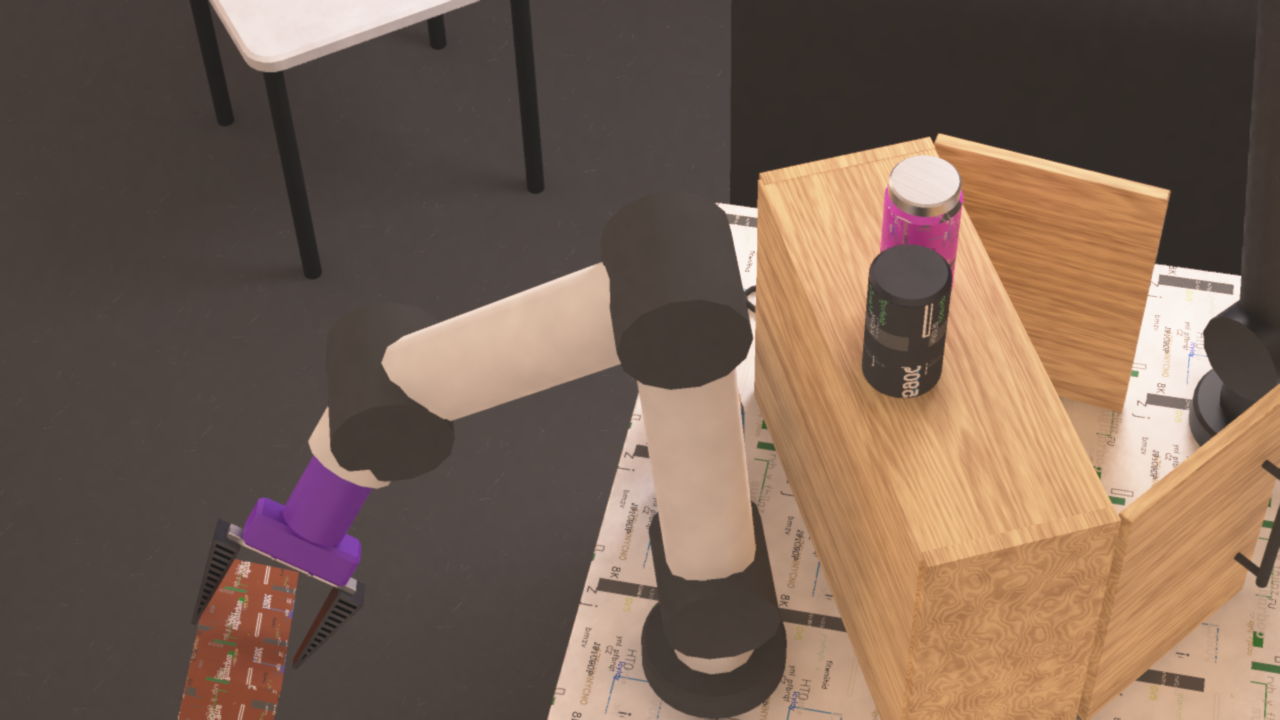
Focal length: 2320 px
### So how far is the can near <906, 320> from the box near <241, 646>? Roughly is fine. Use a full sentence.
From the can near <906, 320> to the box near <241, 646> it is 0.6 m.

### What's farther from the viewpoint: the can near <906, 320> or the spot at pixel <1249, 388>? Use a full sentence.
Between the can near <906, 320> and the spot at pixel <1249, 388>, the one lying at greater depth is the spot at pixel <1249, 388>.

### What's the depth of the spot at pixel <770, 692> in this frame? Roughly is fine. Use a full sentence.
In camera coordinates, the spot at pixel <770, 692> has a depth of 2.1 m.

### hey which is further back, the spot at pixel <238, 281> or the spot at pixel <365, 312>
Use a full sentence.
In terms of distance to the camera, between the spot at pixel <238, 281> and the spot at pixel <365, 312> the larger belongs to the spot at pixel <238, 281>.

